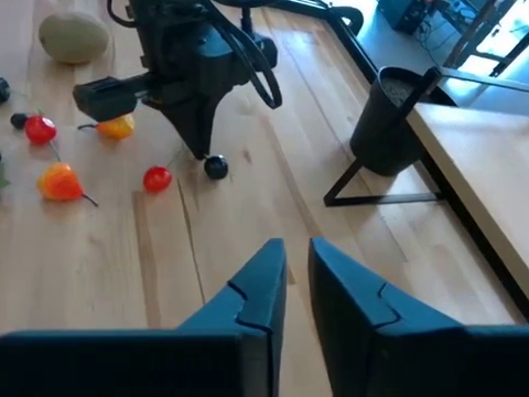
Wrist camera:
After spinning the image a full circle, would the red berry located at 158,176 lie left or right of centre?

Left

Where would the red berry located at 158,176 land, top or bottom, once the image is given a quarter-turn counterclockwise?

Bottom

